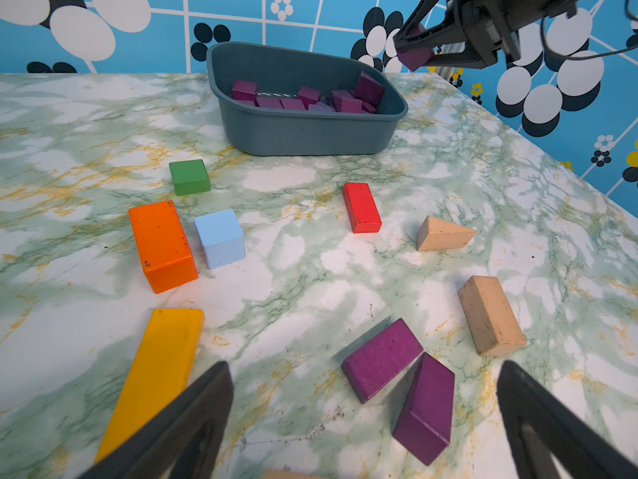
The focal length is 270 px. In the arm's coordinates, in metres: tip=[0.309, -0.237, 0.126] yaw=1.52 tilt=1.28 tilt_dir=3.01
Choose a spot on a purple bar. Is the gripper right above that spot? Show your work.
Purple bar: at (380, 359)
Going straight down, the gripper lands at: (312, 440)
Gap right in the picture ≈ 0.043 m
Gap up in the picture ≈ 0.045 m
Picture right, in the arm's axes = (cos(yaw), sin(yaw)) = (cos(1.52), sin(1.52)) = (0.051, 0.999)
Picture up, in the arm's axes = (-sin(yaw), cos(yaw)) = (-0.999, 0.051)
Move = gap right * picture right + gap up * picture up = 0.043 * (0.051, 0.999) + 0.045 * (-0.999, 0.051) = (-0.043, 0.045) m
Target = tip + move = (0.309, -0.237) + (-0.043, 0.045) = (0.266, -0.192) m
Length of the move = sqrt((-0.043)^2 + 0.045^2) = 0.062 m
Lined up (within 0.02 m)? 0.062 >= 0.02, so no
